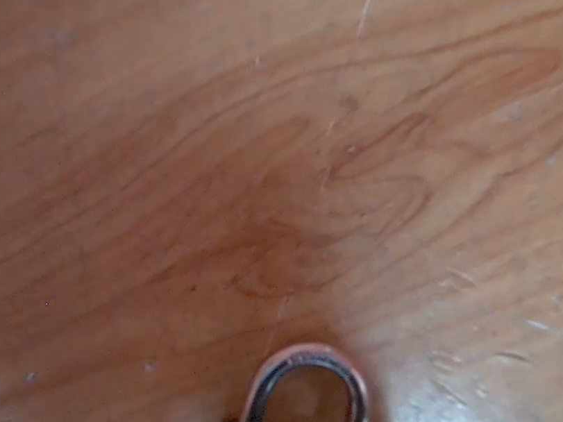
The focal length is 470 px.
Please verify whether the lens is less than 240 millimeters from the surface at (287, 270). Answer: Yep.
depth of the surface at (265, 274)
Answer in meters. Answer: 0.102 meters.
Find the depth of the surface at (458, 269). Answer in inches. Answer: 4.1 inches.
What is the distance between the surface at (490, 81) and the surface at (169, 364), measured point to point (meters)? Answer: 0.091 meters.
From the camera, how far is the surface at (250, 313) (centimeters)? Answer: 10.3 centimeters.
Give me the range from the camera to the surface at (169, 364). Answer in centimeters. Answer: 10.3 centimeters.
